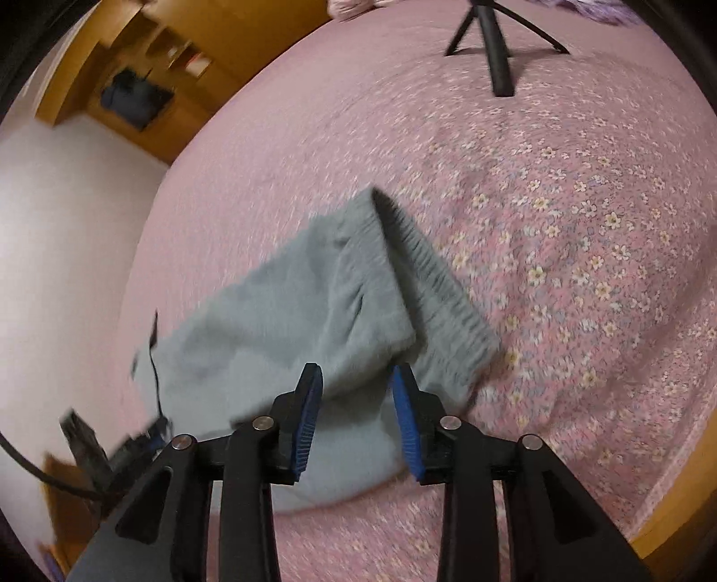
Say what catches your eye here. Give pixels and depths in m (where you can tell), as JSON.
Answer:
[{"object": "black tripod", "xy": [498, 53]}, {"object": "pants", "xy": [291, 313], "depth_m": 0.206}]

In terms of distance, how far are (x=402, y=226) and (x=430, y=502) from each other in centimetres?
17.7

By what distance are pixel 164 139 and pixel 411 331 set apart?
363.6 centimetres

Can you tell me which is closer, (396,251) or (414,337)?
(414,337)

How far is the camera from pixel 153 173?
2248mm

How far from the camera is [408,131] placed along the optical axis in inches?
8.82

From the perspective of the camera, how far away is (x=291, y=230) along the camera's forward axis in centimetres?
25.8

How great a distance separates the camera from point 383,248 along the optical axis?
0.172 metres

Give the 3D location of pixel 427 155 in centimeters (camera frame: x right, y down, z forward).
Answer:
(5.7, -12.0, 20.2)

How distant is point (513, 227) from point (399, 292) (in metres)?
0.083

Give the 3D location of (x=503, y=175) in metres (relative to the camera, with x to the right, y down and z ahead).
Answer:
(0.101, -0.087, 0.160)

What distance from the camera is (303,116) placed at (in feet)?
1.192

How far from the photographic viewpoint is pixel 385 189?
21.1 centimetres

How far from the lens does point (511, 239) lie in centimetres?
14.5

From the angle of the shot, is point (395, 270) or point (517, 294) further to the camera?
point (395, 270)

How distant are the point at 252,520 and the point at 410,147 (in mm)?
261

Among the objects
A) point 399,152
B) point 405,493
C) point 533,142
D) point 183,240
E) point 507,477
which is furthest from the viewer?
point 183,240

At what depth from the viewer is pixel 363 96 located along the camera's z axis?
0.296 m
